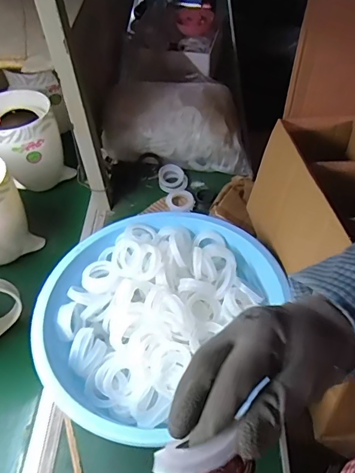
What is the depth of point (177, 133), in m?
0.946
